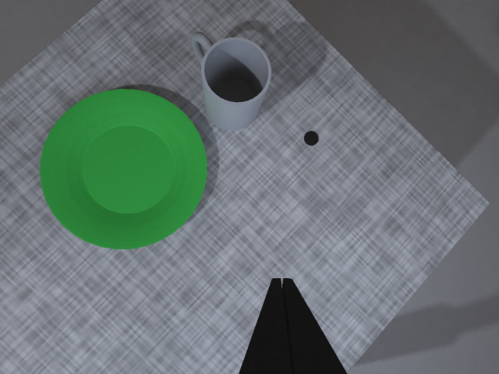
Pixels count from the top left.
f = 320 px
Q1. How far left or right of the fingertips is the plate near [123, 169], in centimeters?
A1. 16.3 cm to the left.

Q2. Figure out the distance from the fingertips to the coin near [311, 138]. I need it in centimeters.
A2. 32.7 cm from the fingertips.

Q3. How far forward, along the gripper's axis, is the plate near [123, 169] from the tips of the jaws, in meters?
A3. Something like 0.257 m.

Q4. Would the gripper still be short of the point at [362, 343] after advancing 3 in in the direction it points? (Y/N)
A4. Y

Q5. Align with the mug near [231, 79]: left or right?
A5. My answer: left.

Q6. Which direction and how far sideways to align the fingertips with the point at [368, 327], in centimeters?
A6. My estimate is 13.4 cm to the right.

